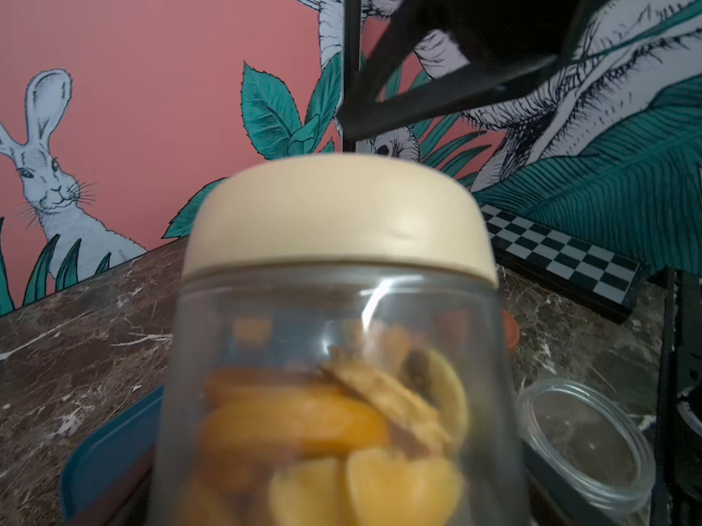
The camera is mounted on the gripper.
Q1. When you look at this picture and think about how far things are from the camera, which would you say is nearer, pixel <28, 158> or pixel <649, 505>?
A1. pixel <649, 505>

Q2. Is the separation between pixel <534, 78> and the camera under 0.06 m?
A2. no

Q3. how far behind pixel <157, 40>, depth-wise, is pixel <324, 106>?
A3. 0.317 m

Q4. Depth reading at pixel <17, 318>?
A4. 0.411 m

Q5. Give me the range from the camera to pixel <668, 335>.
A5. 0.422 m

Q6. What distance is there between pixel <649, 505> and pixel <324, 106>?
A6. 0.855 m

Q7. What's the 3D distance pixel <668, 335> to pixel <28, 158>?
A7. 0.931 m

